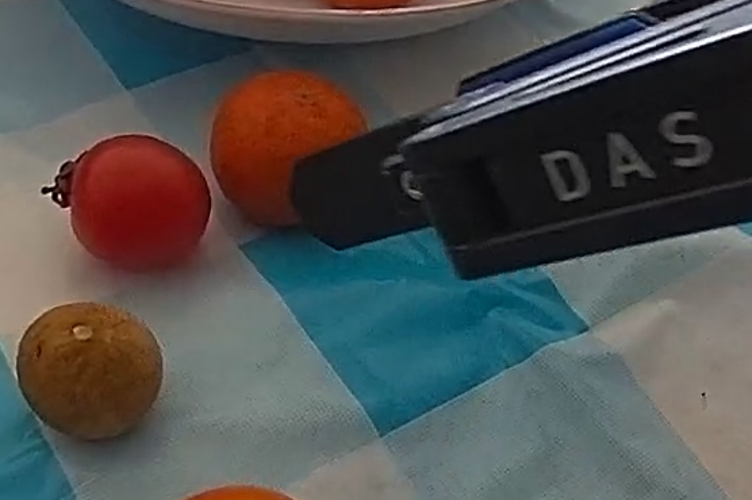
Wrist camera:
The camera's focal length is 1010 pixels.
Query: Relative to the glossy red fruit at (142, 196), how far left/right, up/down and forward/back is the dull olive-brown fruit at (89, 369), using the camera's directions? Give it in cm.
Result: left: 0.7 centimetres, down: 3.4 centimetres, back: 2.5 centimetres
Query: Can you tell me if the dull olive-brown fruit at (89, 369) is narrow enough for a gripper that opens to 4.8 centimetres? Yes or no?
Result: yes
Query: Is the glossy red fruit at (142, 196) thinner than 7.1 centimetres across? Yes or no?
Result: yes
